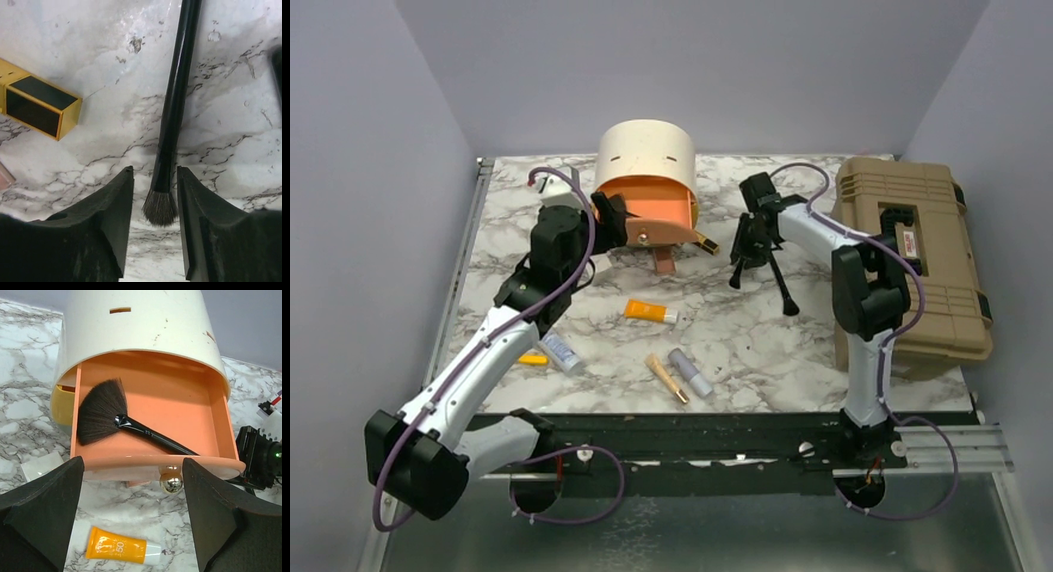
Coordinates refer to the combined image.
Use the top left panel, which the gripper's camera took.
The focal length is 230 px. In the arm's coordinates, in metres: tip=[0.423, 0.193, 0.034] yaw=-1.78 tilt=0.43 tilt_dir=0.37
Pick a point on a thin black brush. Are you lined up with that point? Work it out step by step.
Thin black brush: pixel (173, 106)
Going straight down, the gripper lands at: (159, 166)
Offset right in the picture ≈ 0.009 m
Offset up in the picture ≈ 0.043 m
Picture right, in the arm's axes = (cos(yaw), sin(yaw)) = (cos(-1.78), sin(-1.78)) = (-0.208, -0.978)
Picture up, in the arm's axes = (-sin(yaw), cos(yaw)) = (0.978, -0.208)
Move = offset right × picture right + offset up × picture up = 0.009 × (-0.208, -0.978) + 0.043 × (0.978, -0.208) = (0.040, -0.018) m
Goal = tip + move = (0.423, 0.193) + (0.040, -0.018) = (0.463, 0.175) m
Length of the move = √(0.040² + (-0.018)²) = 0.044 m
Lined up (within 0.02 m)? 0.044 ≥ 0.02, so no
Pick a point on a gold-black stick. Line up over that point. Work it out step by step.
Gold-black stick: pixel (28, 100)
Going straight down, the gripper lands at: (159, 166)
Offset right in the picture ≈ -0.072 m
Offset up in the picture ≈ 0.048 m
Picture right, in the arm's axes = (cos(yaw), sin(yaw)) = (cos(-1.78), sin(-1.78)) = (-0.208, -0.978)
Picture up, in the arm's axes = (-sin(yaw), cos(yaw)) = (0.978, -0.208)
Move = offset right × picture right + offset up × picture up = -0.072 × (-0.208, -0.978) + 0.048 × (0.978, -0.208) = (0.062, 0.060) m
Goal = tip + move = (0.423, 0.193) + (0.062, 0.060) = (0.485, 0.253) m
Length of the move = √(0.062² + 0.060²) = 0.086 m
Lined up before the move (within 0.02 m)? 0.086 ≥ 0.02, so no
